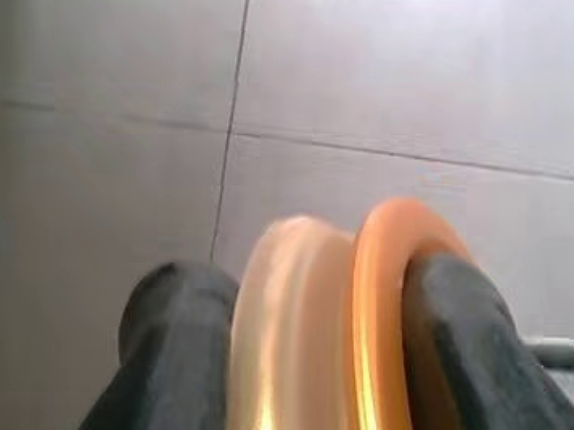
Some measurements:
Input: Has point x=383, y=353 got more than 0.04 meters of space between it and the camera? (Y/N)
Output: Y
